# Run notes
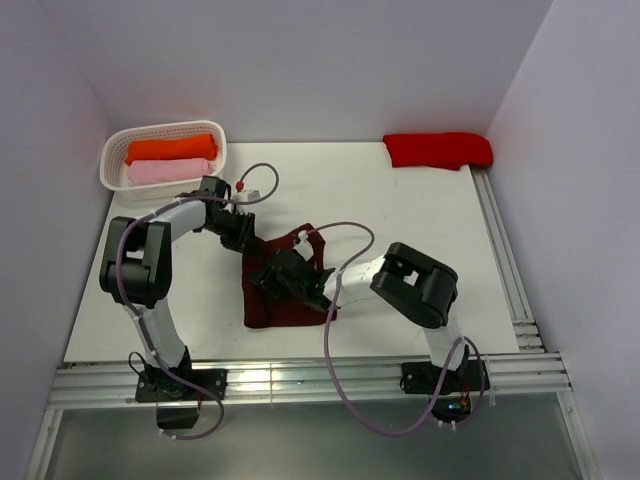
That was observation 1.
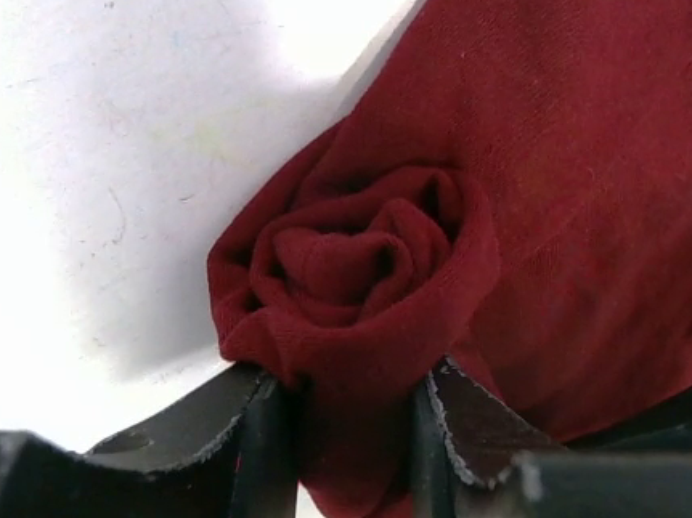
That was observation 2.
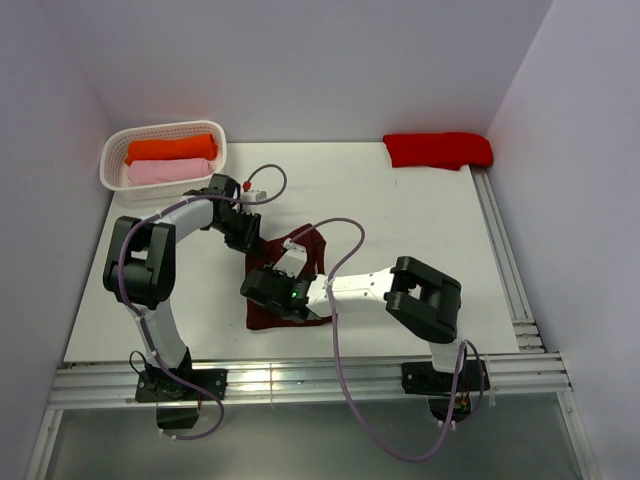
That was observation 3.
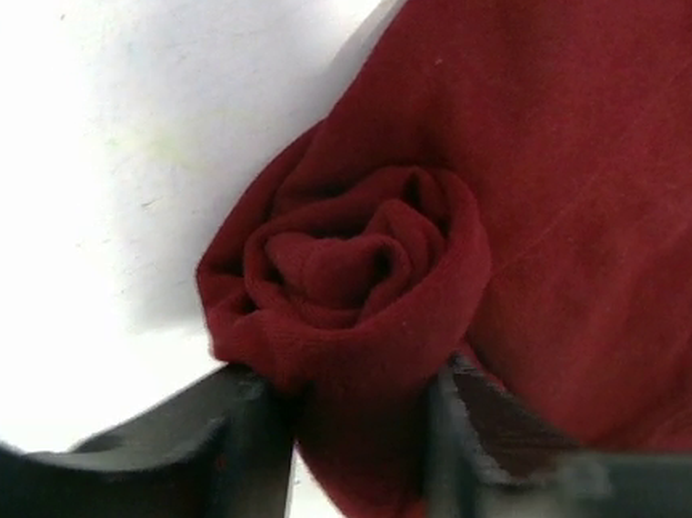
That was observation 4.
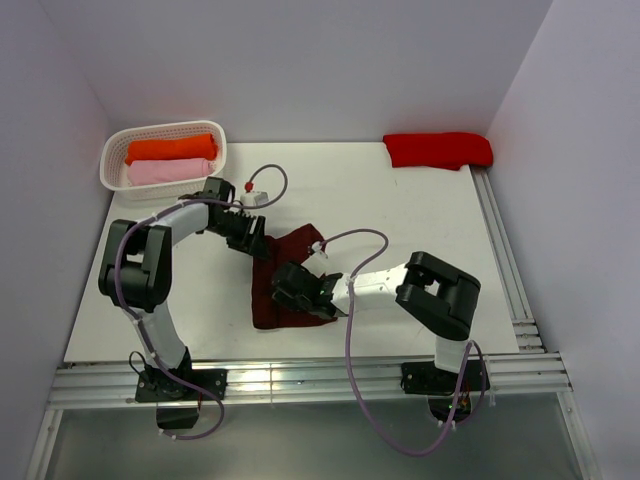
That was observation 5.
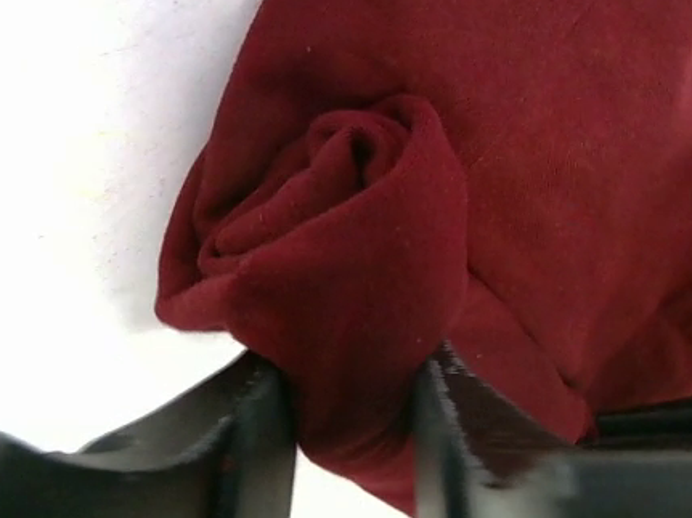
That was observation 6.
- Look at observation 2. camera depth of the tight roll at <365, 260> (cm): 12.5
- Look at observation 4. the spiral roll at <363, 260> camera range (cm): 12.1
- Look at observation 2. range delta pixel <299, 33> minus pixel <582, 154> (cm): -2.4
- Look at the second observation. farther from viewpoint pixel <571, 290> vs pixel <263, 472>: pixel <571, 290>
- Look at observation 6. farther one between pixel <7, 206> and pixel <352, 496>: pixel <352, 496>
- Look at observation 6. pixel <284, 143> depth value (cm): 13.7
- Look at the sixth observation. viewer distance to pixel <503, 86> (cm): 14.2
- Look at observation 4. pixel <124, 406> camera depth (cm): 15.9
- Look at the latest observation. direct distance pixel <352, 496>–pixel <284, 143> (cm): 12.7
